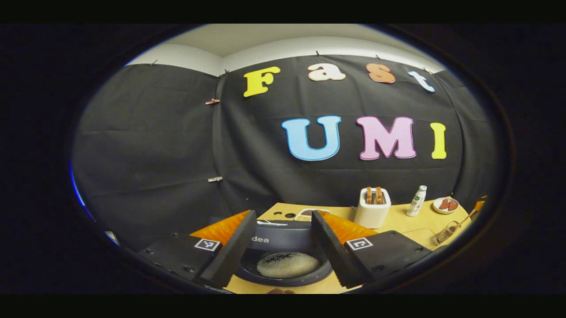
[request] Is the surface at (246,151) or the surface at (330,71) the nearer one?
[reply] the surface at (330,71)
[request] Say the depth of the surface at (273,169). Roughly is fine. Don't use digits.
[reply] eighty-eight centimetres
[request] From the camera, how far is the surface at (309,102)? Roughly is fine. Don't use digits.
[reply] seventy-three centimetres
